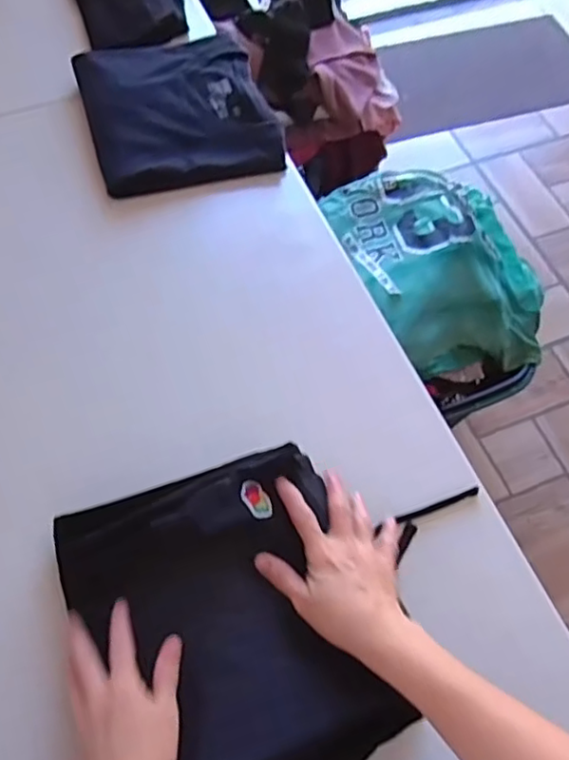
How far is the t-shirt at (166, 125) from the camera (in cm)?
75.8
